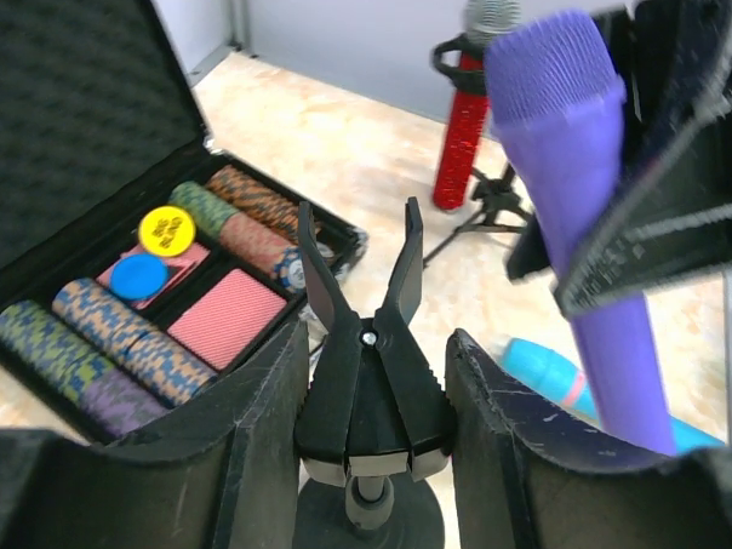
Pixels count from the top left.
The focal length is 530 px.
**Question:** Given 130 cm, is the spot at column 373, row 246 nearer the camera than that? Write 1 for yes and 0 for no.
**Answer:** 1

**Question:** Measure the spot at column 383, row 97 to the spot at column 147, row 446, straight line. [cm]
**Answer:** 79.5 cm.

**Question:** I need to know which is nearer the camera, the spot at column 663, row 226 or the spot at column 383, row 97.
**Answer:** The spot at column 663, row 226.

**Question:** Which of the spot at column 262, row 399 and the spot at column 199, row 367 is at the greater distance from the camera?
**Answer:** The spot at column 199, row 367.

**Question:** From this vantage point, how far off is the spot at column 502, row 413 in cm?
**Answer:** 8.6 cm.

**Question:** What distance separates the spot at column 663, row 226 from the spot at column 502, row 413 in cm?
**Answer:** 14.6 cm.

